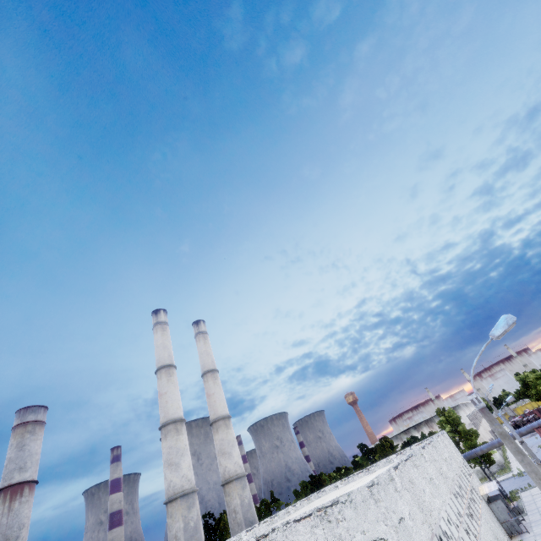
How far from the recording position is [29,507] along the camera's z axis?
49.1 meters

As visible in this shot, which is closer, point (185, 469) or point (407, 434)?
point (185, 469)

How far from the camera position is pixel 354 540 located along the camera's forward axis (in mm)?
10492

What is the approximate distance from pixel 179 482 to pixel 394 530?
21122 millimetres

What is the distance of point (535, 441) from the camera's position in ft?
166

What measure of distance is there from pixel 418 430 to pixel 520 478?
15.5 metres

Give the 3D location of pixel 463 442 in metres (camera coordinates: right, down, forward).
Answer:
(22.41, 19.96, 31.39)

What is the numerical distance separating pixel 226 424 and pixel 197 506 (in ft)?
29.1

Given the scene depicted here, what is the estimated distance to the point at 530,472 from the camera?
6.95 meters

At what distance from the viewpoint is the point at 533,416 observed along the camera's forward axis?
194 feet

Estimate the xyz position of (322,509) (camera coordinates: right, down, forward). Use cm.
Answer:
(221, 1015, 1149)

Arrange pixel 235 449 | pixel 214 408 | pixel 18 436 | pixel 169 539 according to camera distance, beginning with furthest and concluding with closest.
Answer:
pixel 18 436, pixel 214 408, pixel 235 449, pixel 169 539

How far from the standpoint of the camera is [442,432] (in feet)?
94.0

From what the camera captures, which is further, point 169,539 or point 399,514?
point 169,539

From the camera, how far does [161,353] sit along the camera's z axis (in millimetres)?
32594

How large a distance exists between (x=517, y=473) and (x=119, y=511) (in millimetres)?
91543

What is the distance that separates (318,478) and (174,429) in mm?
31582

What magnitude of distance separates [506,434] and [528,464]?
0.69 m

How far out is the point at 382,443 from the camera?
3762 centimetres

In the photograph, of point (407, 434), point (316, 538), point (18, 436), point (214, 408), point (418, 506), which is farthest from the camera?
point (18, 436)

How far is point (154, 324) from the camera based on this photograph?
117 feet

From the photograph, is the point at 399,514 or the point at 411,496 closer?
the point at 399,514

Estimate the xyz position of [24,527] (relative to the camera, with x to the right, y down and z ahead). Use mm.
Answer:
(-42871, 44636, 47062)
